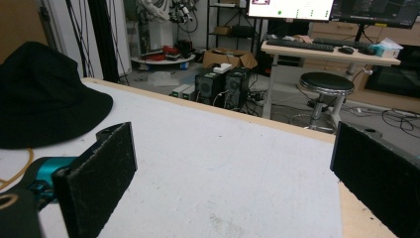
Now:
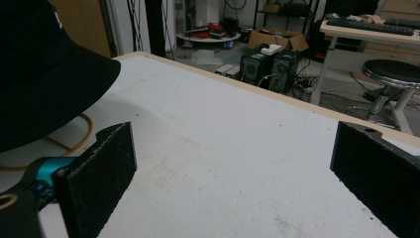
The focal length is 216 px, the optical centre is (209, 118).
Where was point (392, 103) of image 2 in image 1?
[330, 109]
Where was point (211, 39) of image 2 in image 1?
[167, 61]
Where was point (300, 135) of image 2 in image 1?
[237, 143]
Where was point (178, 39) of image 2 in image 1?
[133, 62]
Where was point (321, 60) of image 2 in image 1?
[269, 76]
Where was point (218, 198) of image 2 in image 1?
[159, 207]
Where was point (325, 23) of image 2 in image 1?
[265, 43]
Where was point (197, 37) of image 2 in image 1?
[153, 59]
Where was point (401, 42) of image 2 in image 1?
[325, 57]
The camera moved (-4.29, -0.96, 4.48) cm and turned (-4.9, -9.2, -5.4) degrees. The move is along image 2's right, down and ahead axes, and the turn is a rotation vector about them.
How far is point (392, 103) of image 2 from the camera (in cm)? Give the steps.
In image 1: (330, 109)
Lens distortion: small
Without the rotation = (330, 109) rotated by (4.9, 9.2, 5.4) degrees = (383, 103)
Shift in x = 383 − 392 = -9 px, too small to triangulate
Estimated depth ≈ 170.1 cm
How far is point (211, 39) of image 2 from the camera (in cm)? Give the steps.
In image 1: (167, 61)
Lens distortion: small
Without the rotation = (167, 61) rotated by (4.9, 9.2, 5.4) degrees = (208, 40)
Shift in x = 208 − 211 = -3 px, too small to triangulate
Estimated depth ≈ 278.3 cm
